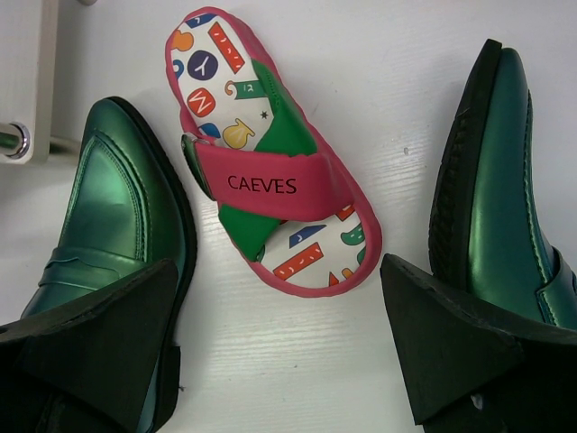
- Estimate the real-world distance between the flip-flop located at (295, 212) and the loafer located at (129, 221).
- 14.5 centimeters
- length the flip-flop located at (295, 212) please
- 24.6 centimeters
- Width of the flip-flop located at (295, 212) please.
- 8.5 centimeters
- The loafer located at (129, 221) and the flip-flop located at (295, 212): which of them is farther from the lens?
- the loafer
